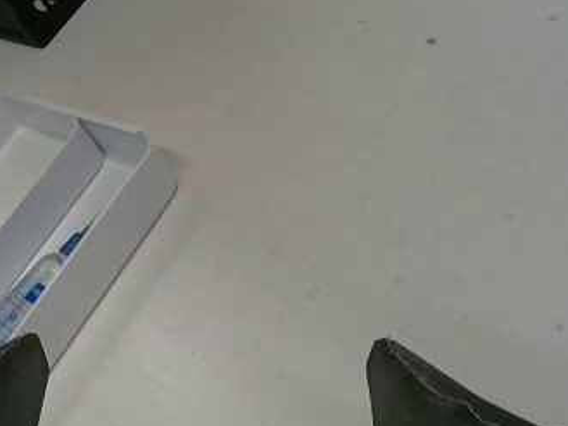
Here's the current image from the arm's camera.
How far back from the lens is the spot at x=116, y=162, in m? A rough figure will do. Approx. 0.48 m
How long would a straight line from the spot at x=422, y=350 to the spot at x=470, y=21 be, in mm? Approx. 235 mm
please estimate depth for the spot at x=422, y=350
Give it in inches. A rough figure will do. Approx. 13 in
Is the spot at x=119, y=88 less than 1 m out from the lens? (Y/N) Y
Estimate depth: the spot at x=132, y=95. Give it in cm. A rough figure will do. Approx. 52 cm
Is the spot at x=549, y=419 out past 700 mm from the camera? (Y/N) N
